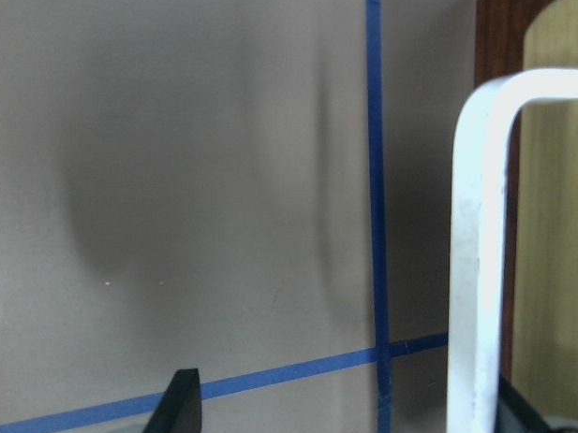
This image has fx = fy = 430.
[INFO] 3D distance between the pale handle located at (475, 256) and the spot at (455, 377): 39mm
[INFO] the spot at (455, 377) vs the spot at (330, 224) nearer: the spot at (455, 377)
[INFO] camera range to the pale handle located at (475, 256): 129mm
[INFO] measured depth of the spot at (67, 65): 208mm
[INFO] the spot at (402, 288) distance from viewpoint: 285mm
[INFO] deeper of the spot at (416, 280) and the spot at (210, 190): the spot at (416, 280)
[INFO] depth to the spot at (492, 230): 128mm
